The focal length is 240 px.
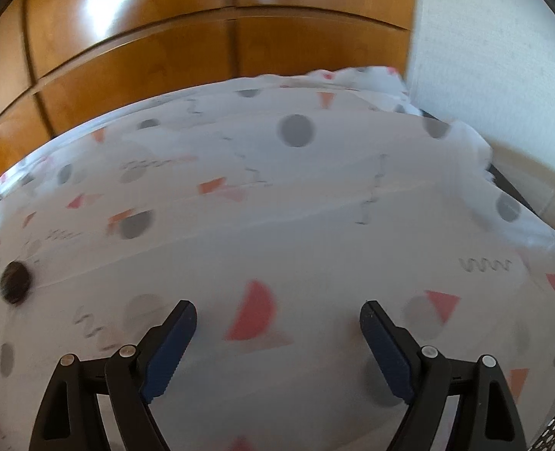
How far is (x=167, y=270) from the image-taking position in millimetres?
135

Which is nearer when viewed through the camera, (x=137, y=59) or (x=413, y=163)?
(x=413, y=163)

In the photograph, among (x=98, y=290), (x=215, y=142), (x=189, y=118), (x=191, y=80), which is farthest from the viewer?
(x=191, y=80)

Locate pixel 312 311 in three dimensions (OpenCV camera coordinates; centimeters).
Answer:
(1.9, 4.6, 11.9)

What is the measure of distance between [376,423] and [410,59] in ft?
2.060

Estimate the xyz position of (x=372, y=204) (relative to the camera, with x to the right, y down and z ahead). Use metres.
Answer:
(0.073, -0.017, 0.170)

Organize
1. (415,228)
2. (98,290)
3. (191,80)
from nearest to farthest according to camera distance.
(98,290) < (415,228) < (191,80)

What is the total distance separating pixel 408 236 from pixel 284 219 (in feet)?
0.298

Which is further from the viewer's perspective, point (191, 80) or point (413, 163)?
point (191, 80)

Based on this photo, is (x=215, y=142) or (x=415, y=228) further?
(x=215, y=142)

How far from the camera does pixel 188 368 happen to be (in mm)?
96

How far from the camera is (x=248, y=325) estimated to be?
114 mm

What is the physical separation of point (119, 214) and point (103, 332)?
0.106 meters

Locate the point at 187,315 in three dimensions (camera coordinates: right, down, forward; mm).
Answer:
(-42, 42, 99)

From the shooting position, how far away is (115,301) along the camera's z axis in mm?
119

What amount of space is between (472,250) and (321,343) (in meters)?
0.147

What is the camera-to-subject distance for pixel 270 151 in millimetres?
209

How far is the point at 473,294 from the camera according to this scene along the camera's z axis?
4.62 inches

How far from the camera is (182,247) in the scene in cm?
14.8

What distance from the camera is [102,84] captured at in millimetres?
268

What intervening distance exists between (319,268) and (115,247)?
0.484ft

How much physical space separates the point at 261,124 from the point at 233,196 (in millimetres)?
77

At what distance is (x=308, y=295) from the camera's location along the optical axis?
125 millimetres
